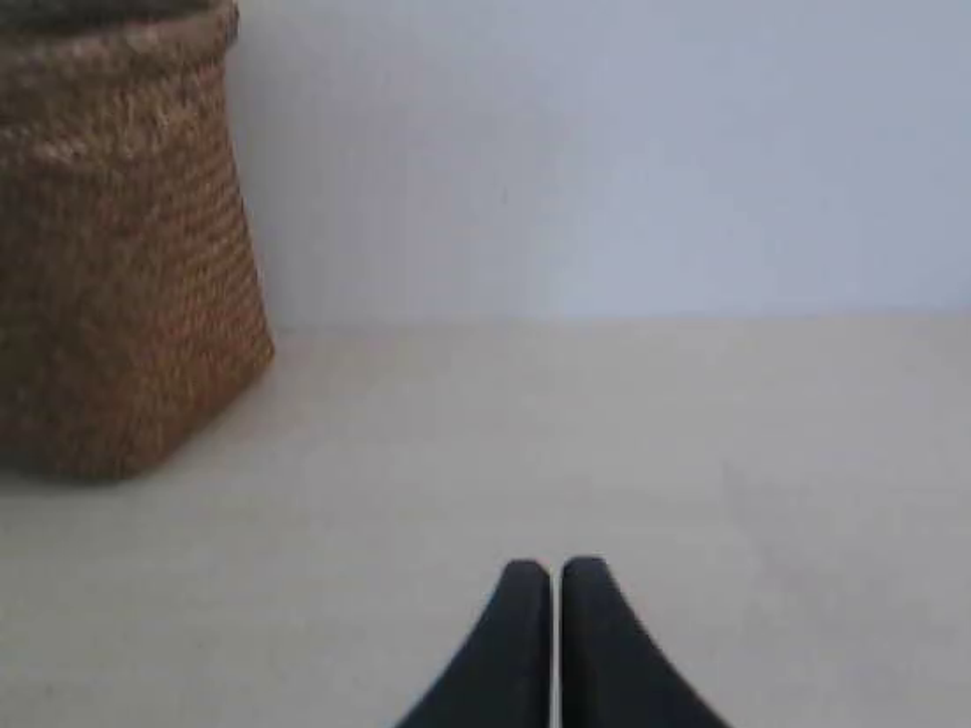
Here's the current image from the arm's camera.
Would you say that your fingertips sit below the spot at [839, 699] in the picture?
No.
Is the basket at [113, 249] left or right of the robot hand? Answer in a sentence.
From the hand's current position, the basket at [113, 249] is to the left.
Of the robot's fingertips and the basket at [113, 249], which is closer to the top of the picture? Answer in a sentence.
The basket at [113, 249] is nearer the top of the picture than the robot's fingertips.
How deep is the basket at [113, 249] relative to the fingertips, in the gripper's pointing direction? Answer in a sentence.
The gripper's remaining advance to be level with the basket at [113, 249] is 35.7 cm.
